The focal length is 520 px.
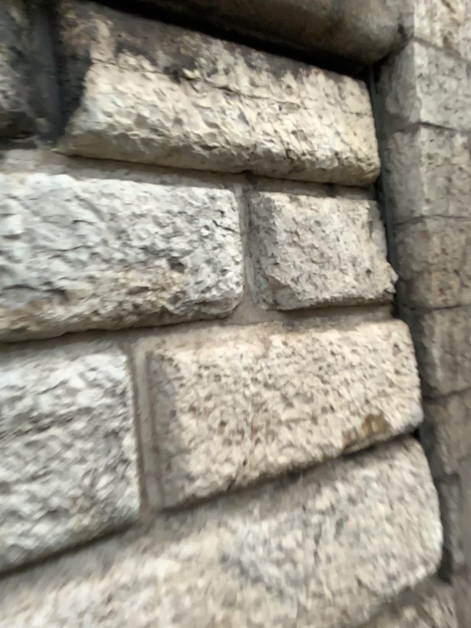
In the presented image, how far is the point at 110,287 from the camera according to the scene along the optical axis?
1170 millimetres

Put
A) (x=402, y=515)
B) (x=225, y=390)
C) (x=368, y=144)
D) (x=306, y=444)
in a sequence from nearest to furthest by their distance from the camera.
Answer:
(x=225, y=390) → (x=306, y=444) → (x=402, y=515) → (x=368, y=144)

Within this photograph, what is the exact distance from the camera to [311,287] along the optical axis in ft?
5.10

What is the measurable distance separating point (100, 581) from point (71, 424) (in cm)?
35

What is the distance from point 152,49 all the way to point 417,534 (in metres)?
1.61

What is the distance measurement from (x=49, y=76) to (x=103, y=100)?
0.15m

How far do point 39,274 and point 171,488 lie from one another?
57 cm

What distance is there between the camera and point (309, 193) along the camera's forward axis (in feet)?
5.54

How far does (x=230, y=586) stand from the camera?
125 cm

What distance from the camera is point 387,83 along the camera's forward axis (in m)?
1.85

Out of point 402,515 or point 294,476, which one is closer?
point 294,476

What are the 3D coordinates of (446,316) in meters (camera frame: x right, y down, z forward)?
(0.71, 0.03, 1.73)

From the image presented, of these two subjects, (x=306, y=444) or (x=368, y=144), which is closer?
(x=306, y=444)

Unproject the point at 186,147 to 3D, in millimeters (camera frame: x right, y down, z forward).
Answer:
(-126, -419, 1361)

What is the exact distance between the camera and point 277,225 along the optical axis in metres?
1.49

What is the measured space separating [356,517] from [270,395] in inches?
18.8

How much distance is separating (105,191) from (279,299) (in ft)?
1.93

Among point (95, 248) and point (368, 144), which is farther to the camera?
point (368, 144)

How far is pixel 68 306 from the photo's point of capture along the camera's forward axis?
3.63 ft

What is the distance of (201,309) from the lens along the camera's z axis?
53.2 inches

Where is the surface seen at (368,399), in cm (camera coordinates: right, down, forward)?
(41, 29, 161)

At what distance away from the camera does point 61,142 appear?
1.23 metres

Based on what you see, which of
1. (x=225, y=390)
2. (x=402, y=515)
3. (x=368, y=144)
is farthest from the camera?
(x=368, y=144)
